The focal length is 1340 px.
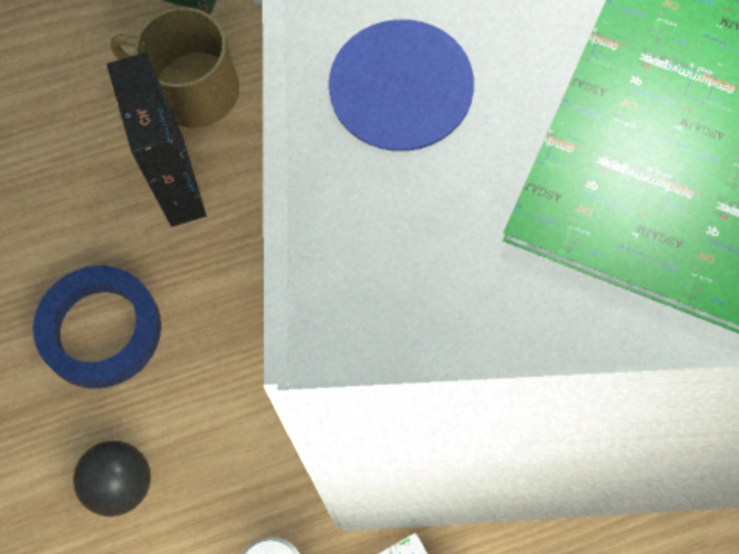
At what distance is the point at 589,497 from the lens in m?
1.118

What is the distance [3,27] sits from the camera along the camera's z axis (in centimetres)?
141.8

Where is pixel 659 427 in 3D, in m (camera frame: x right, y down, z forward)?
(0.193, 0.101, 0.886)

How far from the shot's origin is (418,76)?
82.0 centimetres

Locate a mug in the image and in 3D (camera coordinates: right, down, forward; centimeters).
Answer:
(183, 59), at (-18.9, -22.2, 138.9)

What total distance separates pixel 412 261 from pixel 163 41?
0.651 meters

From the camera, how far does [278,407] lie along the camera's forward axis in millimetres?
810

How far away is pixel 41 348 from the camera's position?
4.171 feet

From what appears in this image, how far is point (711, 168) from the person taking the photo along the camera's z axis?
2.552ft

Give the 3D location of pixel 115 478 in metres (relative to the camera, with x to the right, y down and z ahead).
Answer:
(-0.218, 0.174, 1.184)

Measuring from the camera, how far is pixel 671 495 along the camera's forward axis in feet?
3.704

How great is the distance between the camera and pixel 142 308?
127.9 centimetres

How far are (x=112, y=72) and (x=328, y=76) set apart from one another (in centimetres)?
42.0
